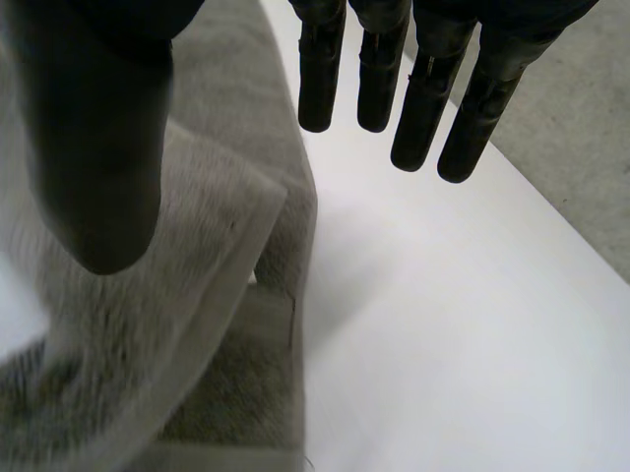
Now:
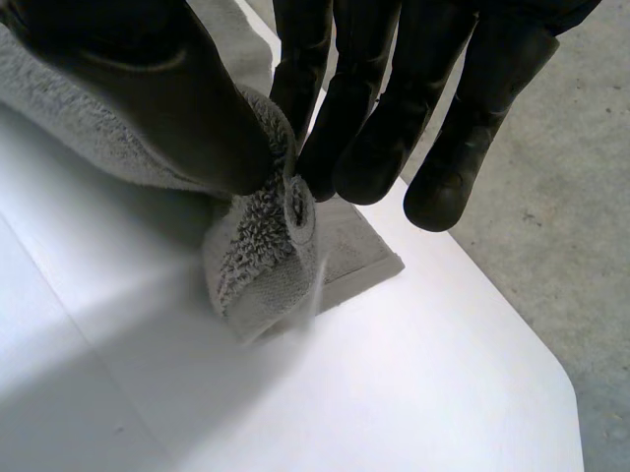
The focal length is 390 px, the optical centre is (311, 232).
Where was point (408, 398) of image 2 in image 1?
[500, 333]
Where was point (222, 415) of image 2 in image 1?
[342, 325]
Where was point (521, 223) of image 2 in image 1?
[621, 176]
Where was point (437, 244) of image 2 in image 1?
[526, 200]
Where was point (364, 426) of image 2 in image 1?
[460, 350]
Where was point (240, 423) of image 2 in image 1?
[356, 332]
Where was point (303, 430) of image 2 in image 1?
[408, 345]
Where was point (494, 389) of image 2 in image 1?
[589, 338]
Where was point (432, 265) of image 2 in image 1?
[521, 220]
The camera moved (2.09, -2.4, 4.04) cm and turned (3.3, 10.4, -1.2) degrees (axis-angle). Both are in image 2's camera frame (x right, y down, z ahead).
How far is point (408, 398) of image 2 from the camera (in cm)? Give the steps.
Same point in image 1: (500, 333)
Lens distortion: small
Without the rotation = (500, 333) rotated by (-3.3, -10.4, 1.2) degrees = (419, 353)
Disparity in y = 353 − 398 = -45 px
Pixels from centre = 353 − 232 = 121 px
Depth = (focal length × move down − pixels from centre × move ahead) ÷ disparity = (390 × (-2.4) − 121 × 4.04) ÷ (-45) = (-936 − 488.84) ÷ (-45) = -1424.84 ÷ (-45) = 31.7 cm
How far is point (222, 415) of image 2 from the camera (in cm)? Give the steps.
Same point in image 1: (342, 325)
Lens distortion: small
Without the rotation = (342, 325) rotated by (-3.3, -10.4, 1.2) degrees = (269, 349)
Disparity in y = 349 − 415 = -66 px
Pixels from centre = 349 − 232 = 117 px
Depth = (focal length × move down − pixels from centre × move ahead) ÷ disparity = (390 × (-2.4) − 117 × 4.04) ÷ (-66) = (-936 − 472.68) ÷ (-66) = -1408.68 ÷ (-66) = 21.3 cm
